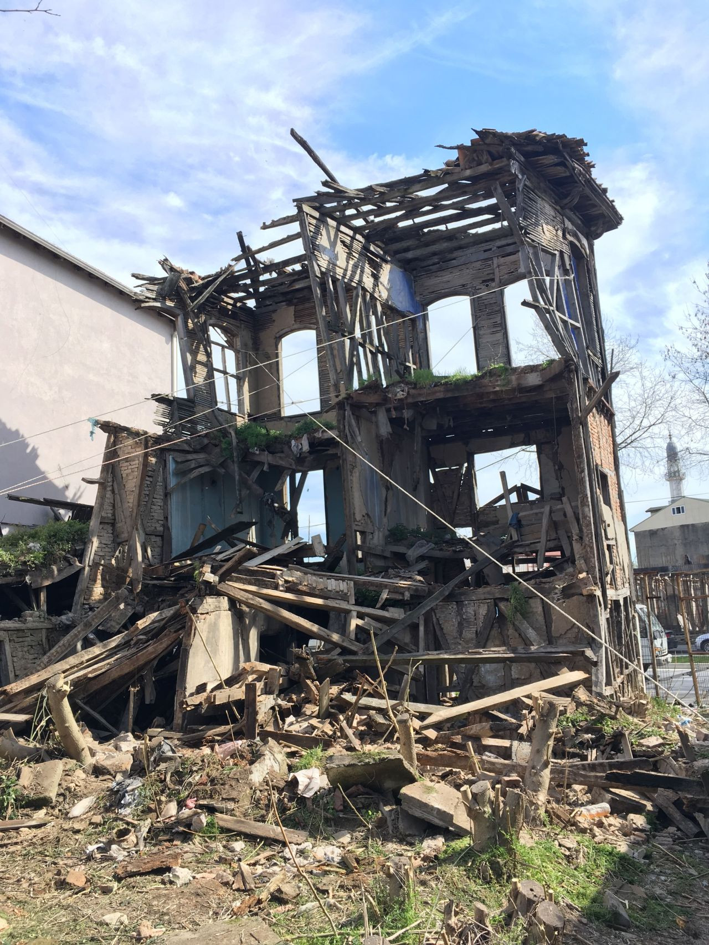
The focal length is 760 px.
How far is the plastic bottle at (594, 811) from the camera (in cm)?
728.9
